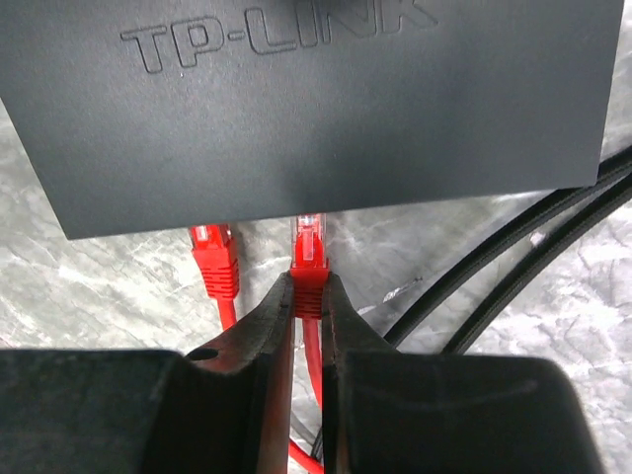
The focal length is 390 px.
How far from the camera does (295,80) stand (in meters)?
0.10

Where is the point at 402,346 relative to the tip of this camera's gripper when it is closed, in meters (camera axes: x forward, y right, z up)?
(0.014, 0.039, -0.028)

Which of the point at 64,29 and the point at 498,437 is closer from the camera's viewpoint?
the point at 498,437

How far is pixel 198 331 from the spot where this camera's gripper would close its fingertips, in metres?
0.06

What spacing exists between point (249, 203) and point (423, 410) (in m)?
0.09

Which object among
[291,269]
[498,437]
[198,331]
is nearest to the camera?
[498,437]

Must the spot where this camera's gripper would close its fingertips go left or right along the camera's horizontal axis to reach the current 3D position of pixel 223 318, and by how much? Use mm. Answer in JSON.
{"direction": "left", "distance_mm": 32}

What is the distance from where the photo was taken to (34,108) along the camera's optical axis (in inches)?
4.22

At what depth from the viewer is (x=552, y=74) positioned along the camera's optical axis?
0.09m

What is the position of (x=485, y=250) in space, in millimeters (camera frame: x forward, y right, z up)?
(137, 57, -5)

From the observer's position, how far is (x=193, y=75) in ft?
0.33

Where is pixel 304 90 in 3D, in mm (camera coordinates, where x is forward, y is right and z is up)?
(99, -5, 37)

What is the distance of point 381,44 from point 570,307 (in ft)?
0.40

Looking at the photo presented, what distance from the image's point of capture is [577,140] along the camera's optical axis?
98mm

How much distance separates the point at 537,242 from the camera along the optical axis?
0.14 metres

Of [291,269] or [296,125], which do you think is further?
[291,269]

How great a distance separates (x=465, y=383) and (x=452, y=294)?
12.5cm

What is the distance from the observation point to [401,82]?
9.6 centimetres

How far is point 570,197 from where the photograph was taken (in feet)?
0.41

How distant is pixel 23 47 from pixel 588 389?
0.23m

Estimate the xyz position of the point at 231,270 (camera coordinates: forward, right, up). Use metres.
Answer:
(0.137, -0.032, -0.012)

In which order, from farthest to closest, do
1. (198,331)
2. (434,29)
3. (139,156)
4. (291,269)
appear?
(198,331) → (291,269) → (139,156) → (434,29)

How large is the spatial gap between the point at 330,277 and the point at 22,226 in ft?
0.41

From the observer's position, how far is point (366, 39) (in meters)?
0.09

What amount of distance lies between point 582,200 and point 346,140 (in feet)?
0.28

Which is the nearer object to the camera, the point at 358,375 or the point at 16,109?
the point at 358,375

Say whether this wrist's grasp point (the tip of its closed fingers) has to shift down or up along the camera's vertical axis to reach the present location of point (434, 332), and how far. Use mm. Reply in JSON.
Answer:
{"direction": "down", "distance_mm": 21}
